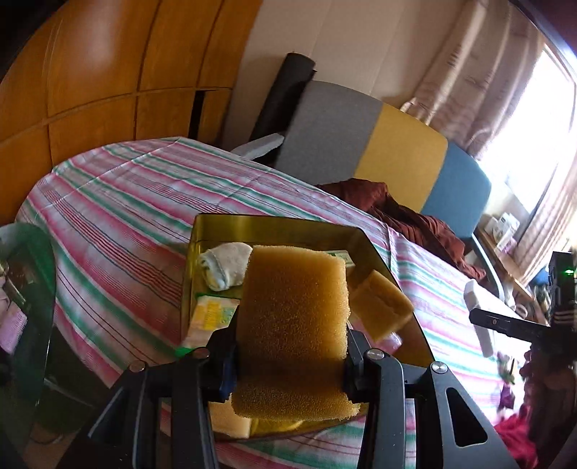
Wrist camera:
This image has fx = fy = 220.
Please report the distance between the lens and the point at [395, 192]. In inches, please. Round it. That's 37 in.
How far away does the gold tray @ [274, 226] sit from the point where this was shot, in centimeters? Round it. About 34 cm from the camera.
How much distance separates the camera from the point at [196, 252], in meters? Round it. That's 0.29 m.
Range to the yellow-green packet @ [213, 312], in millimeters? Looks like 204 mm.
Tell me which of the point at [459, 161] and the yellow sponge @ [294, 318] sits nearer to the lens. That would be the yellow sponge @ [294, 318].
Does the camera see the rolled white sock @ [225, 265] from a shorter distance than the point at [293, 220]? yes
